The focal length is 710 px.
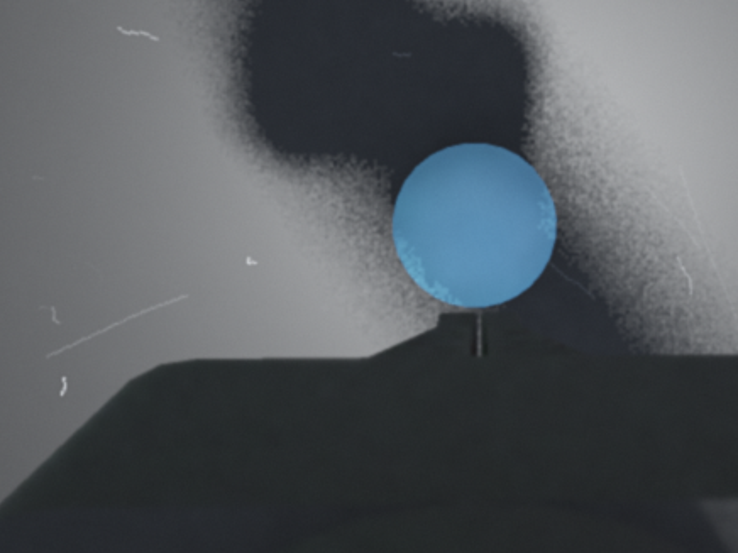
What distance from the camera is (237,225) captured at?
28.6 centimetres

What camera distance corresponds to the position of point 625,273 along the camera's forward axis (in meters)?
0.275

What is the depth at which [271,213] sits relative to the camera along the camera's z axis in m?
0.283

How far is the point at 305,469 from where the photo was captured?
0.209 ft

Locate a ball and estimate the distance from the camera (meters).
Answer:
(474, 225), 0.218 meters

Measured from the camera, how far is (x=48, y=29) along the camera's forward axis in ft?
0.882

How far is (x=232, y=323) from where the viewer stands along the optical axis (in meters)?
0.300

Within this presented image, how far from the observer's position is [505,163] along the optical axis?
0.226 m
